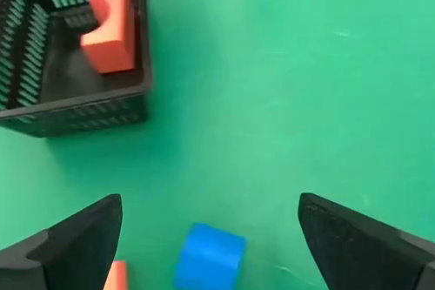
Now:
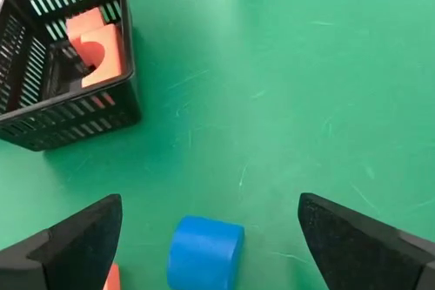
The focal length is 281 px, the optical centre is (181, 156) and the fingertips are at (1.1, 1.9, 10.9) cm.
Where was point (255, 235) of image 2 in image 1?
[256, 245]
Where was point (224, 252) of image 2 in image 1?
[229, 261]
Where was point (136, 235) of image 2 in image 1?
[140, 235]
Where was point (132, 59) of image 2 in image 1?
[150, 58]
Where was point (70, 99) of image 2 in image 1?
[83, 104]
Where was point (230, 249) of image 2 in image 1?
[236, 259]
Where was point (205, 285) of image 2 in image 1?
out of view
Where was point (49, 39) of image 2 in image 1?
[51, 7]
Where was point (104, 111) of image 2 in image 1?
[115, 112]
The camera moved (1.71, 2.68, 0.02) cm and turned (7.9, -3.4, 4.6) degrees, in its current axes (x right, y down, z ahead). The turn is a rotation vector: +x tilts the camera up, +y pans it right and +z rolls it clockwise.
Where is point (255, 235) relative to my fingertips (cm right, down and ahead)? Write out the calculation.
Same point in image 1: (256, 245)
Lens distortion: small
Without the rotation = (256, 245) rotated by (-7.9, 3.4, -4.6) degrees = (288, 284)
Shift in y = 284 - 235 = 49 px
Pixels from centre = 284 - 156 = 128 px
Depth = (focal length * move down - pixels from centre * move ahead) / shift = (281 * 2.68 - 128 * 0.02) / 49 = (753.08 - 2.56) / 49 = 750.52 / 49 = 15.3 cm
Right of the camera = (x - centre x) * depth / focal length = (255 - 181) * 15.3 / 281 = 4.0 cm
Down from the camera = (y - centre y) * depth / focal length = (235 - 156) * 15.3 / 281 = 4.3 cm
Offset = (right, down, depth) - fingertips = (4.0, 4.3, 15.3) - (1.1, 1.9, 10.9) = (2.9, 2.4, 4.4) cm
Between the fingers? no
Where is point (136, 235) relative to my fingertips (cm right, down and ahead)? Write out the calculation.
Same point in image 1: (140, 235)
Lens distortion: small
Without the rotation = (140, 235) rotated by (-7.9, 3.4, -4.6) degrees = (164, 281)
Shift in y = 281 - 235 = 46 px
Pixels from centre = 281 - 156 = 125 px
Depth = (focal length * move down - pixels from centre * move ahead) / shift = (281 * 2.68 - 125 * 0.02) / 46 = (753.08 - 2.5) / 46 = 750.58 / 46 = 16.3 cm
Right of the camera = (x - centre x) * depth / focal length = (136 - 181) * 16.3 / 281 = -2.6 cm
Down from the camera = (y - centre y) * depth / focal length = (235 - 156) * 16.3 / 281 = 4.6 cm
Offset = (right, down, depth) - fingertips = (-2.6, 4.6, 16.3) - (1.1, 1.9, 10.9) = (-3.7, 2.7, 5.4) cm
Between the fingers? no
